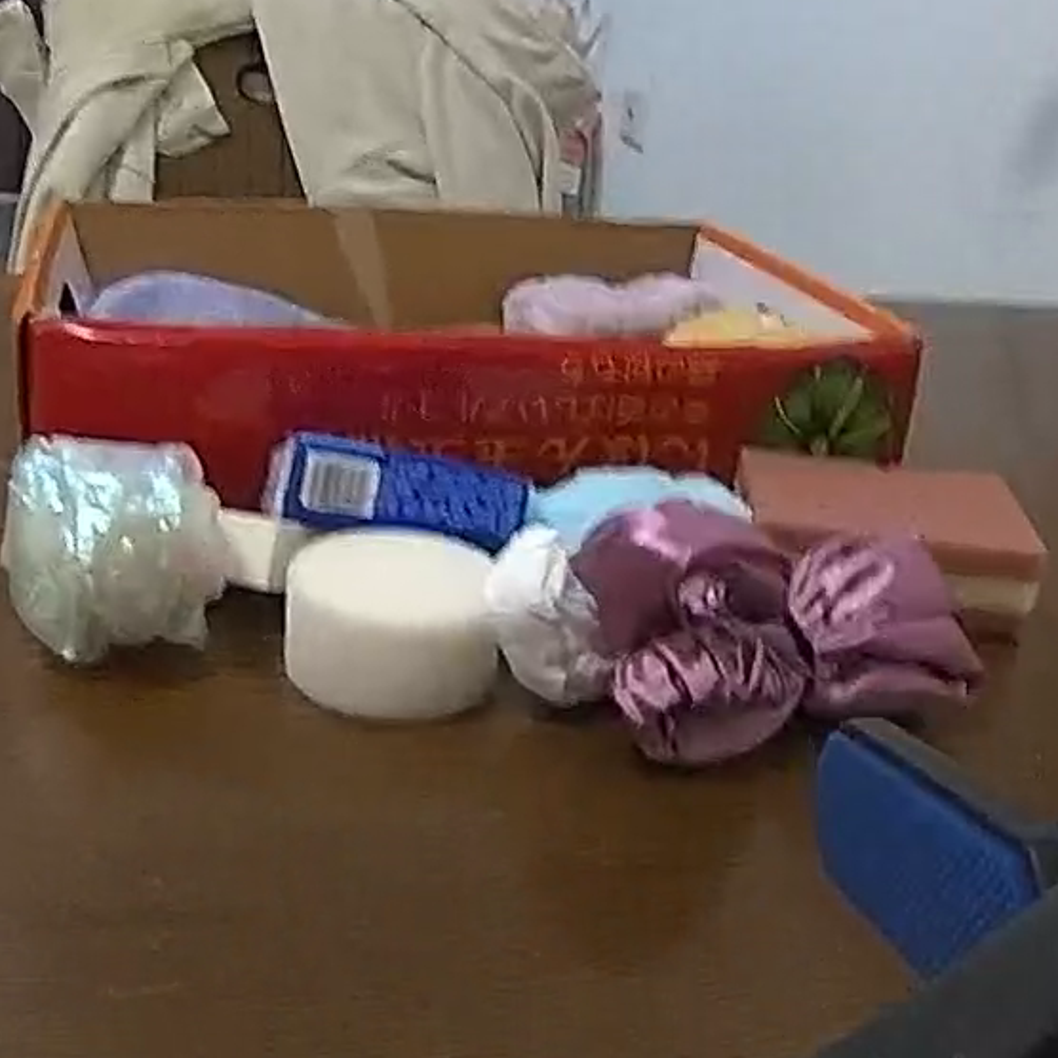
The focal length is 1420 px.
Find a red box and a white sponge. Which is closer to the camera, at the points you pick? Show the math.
Red box: pixel (425, 364), depth ~ 46.1 cm
White sponge: pixel (383, 613), depth ~ 35.7 cm
Depths: 35.7 < 46.1
Closer to the camera: white sponge
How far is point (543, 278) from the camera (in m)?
0.699
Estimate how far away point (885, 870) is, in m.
0.123
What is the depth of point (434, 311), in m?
0.693
